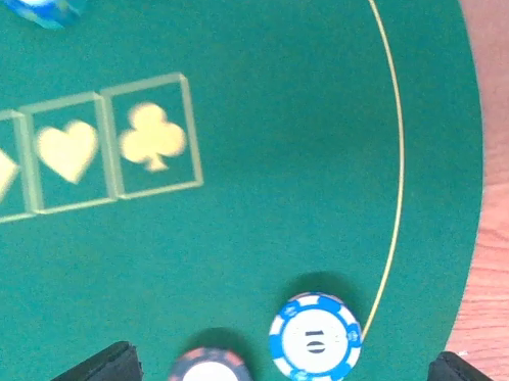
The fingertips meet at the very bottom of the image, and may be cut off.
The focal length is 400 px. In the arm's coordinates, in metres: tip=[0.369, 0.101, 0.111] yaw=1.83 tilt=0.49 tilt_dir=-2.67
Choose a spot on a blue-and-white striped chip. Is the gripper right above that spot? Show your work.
Blue-and-white striped chip: at (315, 336)
Spot straight below the gripper: (308, 310)
Offset right in the image ≈ 0.003 m
Offset up in the image ≈ -0.011 m
Image right, in the arm's axes = (cos(yaw), sin(yaw)) = (cos(1.83), sin(1.83)) = (-0.256, 0.967)
Image up, in the arm's axes = (-sin(yaw), cos(yaw)) = (-0.967, -0.256)
Move = offset right × image right + offset up × image up = 0.003 × (-0.256, 0.967) + (-0.011) × (-0.967, -0.256) = (0.010, 0.006) m
Target = tip + move = (0.369, 0.101) + (0.010, 0.006) = (0.379, 0.107) m
Distance to move = √(0.010² + 0.006²) = 0.012 m
Lined up (within 0.02 m)? 0.012 < 0.02, so yes
